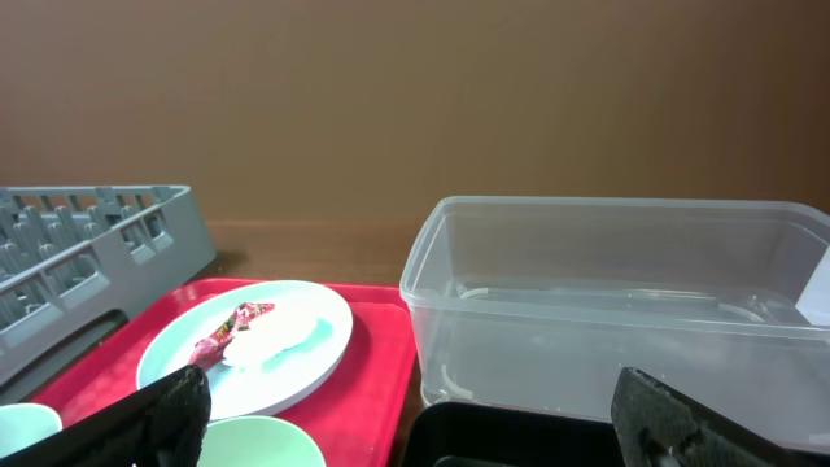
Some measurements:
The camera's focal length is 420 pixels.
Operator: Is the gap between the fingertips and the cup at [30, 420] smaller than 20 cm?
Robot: no
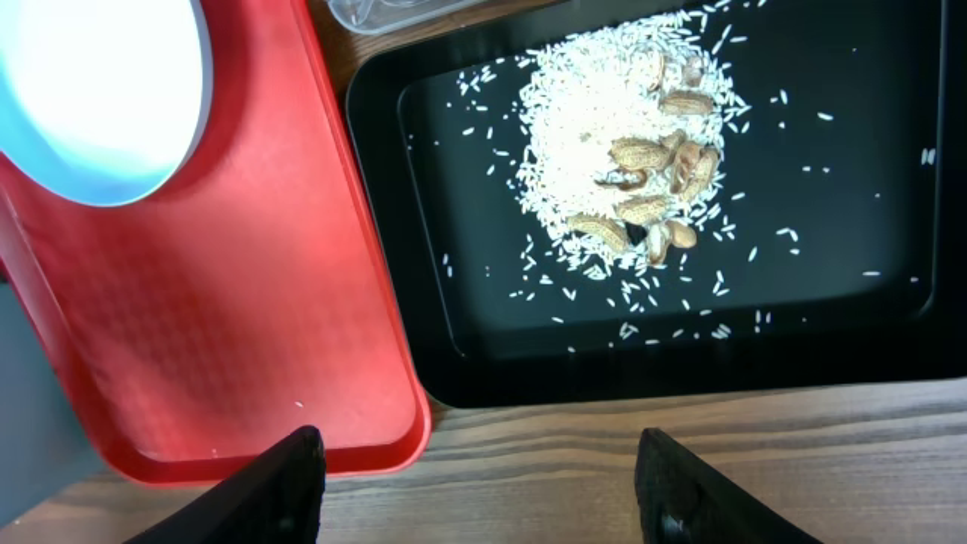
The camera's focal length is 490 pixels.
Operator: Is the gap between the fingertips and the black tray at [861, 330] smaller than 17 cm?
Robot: no
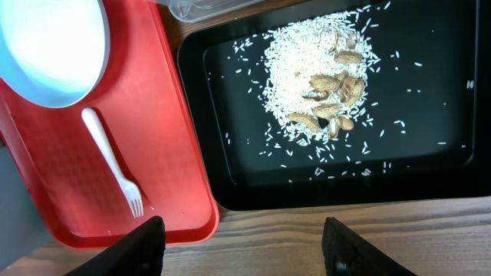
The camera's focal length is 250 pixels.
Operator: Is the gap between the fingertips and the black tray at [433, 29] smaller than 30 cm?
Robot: yes
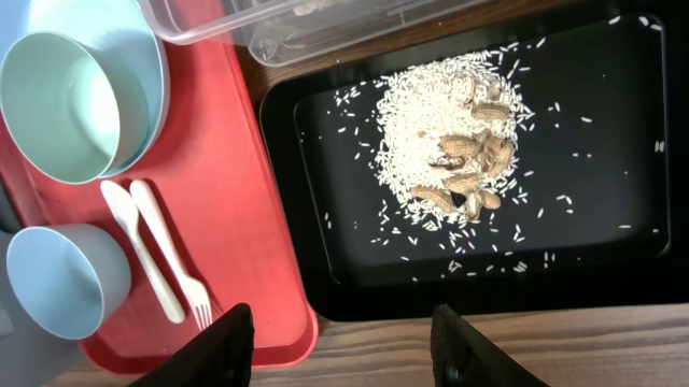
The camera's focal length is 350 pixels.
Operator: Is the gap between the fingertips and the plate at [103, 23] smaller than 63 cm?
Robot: yes
